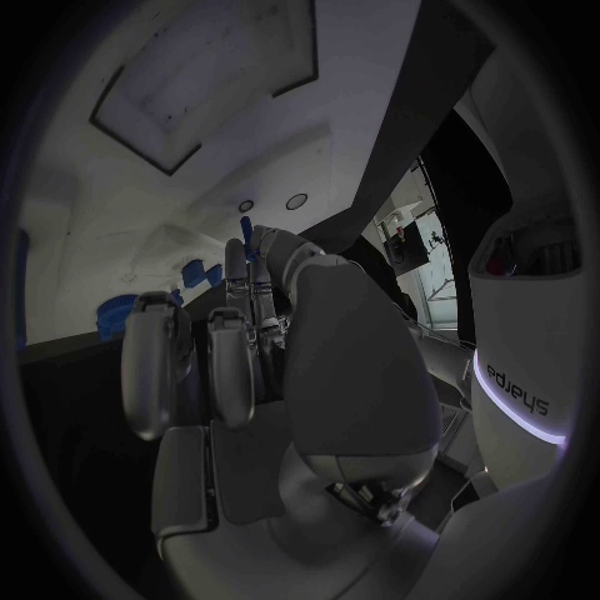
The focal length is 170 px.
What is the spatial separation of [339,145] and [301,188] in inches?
1.67

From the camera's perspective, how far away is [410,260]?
57.12 inches

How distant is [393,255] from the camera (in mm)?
1581

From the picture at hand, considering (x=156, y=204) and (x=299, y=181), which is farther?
(x=299, y=181)

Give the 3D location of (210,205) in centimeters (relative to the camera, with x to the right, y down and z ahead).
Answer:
(-5.8, -5.1, 9.9)

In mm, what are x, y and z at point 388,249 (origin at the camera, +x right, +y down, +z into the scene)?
(971, -425, 1593)

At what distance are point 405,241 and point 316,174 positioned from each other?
1.730 metres

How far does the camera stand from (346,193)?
186 millimetres

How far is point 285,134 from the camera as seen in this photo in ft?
0.247

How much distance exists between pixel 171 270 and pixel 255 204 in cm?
10.4

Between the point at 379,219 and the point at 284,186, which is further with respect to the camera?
the point at 379,219

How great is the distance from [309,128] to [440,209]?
126.2 centimetres

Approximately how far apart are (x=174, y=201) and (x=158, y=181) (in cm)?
1.9

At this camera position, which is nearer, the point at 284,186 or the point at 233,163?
the point at 233,163

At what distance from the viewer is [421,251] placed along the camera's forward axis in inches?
52.01

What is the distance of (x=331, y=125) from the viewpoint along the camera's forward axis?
0.080 m

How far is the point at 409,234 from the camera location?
1.364 metres

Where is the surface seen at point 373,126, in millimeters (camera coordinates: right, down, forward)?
(58, -104, 93)

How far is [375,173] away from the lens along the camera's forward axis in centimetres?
16.9

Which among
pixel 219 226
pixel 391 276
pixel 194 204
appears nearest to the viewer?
pixel 194 204

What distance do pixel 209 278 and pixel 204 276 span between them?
32 mm

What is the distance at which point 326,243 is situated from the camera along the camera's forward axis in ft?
1.304

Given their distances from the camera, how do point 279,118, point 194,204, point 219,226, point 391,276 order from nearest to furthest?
point 279,118
point 194,204
point 219,226
point 391,276
